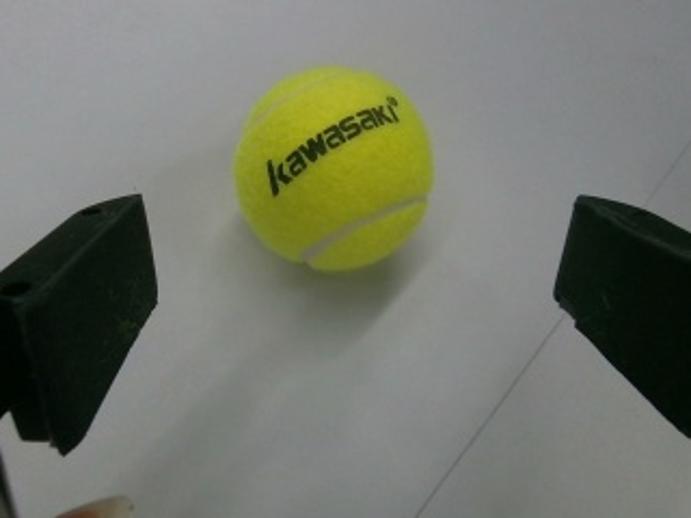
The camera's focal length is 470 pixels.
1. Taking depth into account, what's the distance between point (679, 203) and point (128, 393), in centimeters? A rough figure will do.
around 25 centimeters
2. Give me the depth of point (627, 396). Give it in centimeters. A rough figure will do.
around 17 centimeters
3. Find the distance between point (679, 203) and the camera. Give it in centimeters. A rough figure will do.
around 23 centimeters
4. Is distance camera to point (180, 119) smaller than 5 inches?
no
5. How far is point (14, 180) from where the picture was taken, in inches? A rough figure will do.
around 7 inches
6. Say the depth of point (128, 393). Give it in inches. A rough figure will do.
around 6 inches
